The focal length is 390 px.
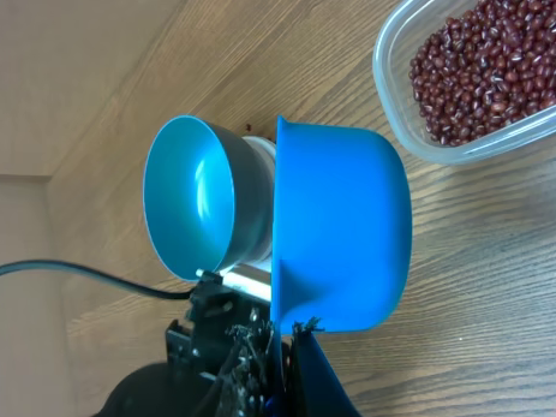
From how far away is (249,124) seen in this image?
47.4cm

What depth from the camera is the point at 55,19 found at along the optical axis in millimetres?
551

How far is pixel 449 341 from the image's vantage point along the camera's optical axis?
0.315 metres

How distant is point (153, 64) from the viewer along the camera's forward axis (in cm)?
63.0

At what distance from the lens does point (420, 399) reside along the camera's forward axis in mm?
335

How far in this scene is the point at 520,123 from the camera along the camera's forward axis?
211 mm

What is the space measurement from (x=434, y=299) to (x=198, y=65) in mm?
426

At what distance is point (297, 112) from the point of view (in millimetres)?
419

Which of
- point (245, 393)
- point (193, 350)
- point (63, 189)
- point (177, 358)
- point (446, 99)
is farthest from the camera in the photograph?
point (63, 189)

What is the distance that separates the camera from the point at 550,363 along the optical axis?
266mm

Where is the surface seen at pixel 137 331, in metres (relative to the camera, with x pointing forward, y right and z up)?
(0.705, -0.251, -0.219)

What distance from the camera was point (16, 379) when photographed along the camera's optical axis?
898 mm

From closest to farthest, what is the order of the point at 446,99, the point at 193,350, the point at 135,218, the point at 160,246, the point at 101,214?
1. the point at 446,99
2. the point at 193,350
3. the point at 160,246
4. the point at 135,218
5. the point at 101,214

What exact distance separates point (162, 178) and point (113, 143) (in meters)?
0.355

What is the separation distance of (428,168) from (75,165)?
0.828 metres

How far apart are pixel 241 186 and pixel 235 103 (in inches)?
7.19

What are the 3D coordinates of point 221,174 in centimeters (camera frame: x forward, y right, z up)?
(45.2, -6.5, 3.9)

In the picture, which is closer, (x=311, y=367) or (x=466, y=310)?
(x=311, y=367)

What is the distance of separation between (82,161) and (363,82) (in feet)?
2.344

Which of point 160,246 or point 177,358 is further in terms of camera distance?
point 160,246

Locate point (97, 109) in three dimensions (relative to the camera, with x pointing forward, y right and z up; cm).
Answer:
(77.7, -35.7, 19.6)

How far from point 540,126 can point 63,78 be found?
710 mm

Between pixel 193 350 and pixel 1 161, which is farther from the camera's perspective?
pixel 1 161
